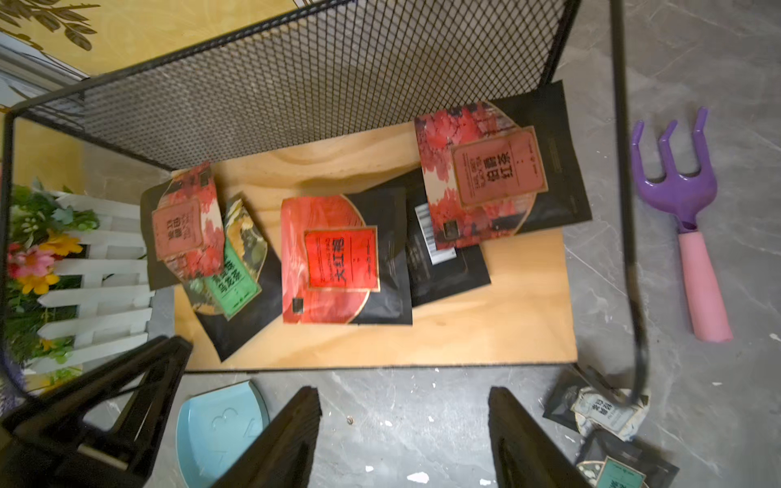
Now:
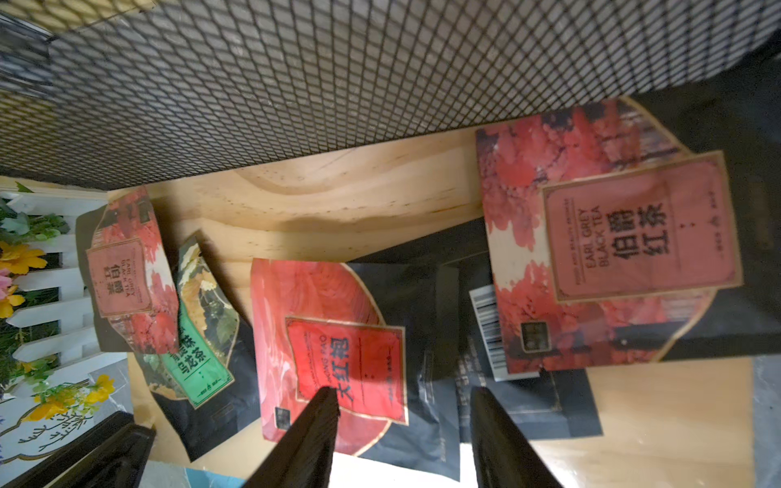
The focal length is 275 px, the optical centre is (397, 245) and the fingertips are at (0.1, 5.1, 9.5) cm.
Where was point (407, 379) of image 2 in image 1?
[379, 259]
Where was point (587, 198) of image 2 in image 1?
[473, 152]
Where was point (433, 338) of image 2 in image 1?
[393, 232]
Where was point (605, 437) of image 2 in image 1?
[494, 288]
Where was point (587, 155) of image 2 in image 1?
[470, 129]
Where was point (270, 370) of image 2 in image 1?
[290, 272]
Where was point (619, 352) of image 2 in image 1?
[494, 232]
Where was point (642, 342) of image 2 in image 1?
[505, 226]
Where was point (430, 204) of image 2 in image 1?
[392, 164]
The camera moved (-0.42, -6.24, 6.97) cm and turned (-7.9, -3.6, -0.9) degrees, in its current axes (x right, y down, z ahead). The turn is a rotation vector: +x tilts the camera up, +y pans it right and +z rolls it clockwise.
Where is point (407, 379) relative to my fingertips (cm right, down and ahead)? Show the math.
Match in image 1: (379, 259)
Lens distortion: small
Corrected for the turn = (379, 259) rotated by (7.9, 3.6, 0.9) degrees = (396, 221)
Disparity in y = 221 − 379 = -158 px
Pixels from centre = 221 − 245 = -24 px
Depth = (focal length × move down − pixels from centre × move ahead) ÷ disparity = (275 × (-6.24) − (-24) × 6.97) ÷ (-158) = (-1716 − (-167.28)) ÷ (-158) = -1548.72 ÷ (-158) = 9.8 cm
Right of the camera ≈ 0.4 cm
Down from the camera ≈ 4.5 cm
Offset = (right, down, depth) − fingertips = (0.4, 4.5, 9.8) − (0.1, 5.1, 9.5) = (0.3, -0.6, 0.3) cm
Between the fingers? maybe
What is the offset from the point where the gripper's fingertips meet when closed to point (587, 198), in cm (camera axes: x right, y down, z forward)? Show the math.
Match in image 1: (473, 152)
Lens distortion: small, but non-square pixels can throw off triangulation
Depth by eye ≈ 9.1 cm
Right of the camera ≈ 6.3 cm
Down from the camera ≈ -1.4 cm
Offset = (right, down, depth) − fingertips = (6.3, -1.4, 9.1) − (0.1, 5.1, 9.5) = (6.2, -6.5, -0.4) cm
Between the fingers? no
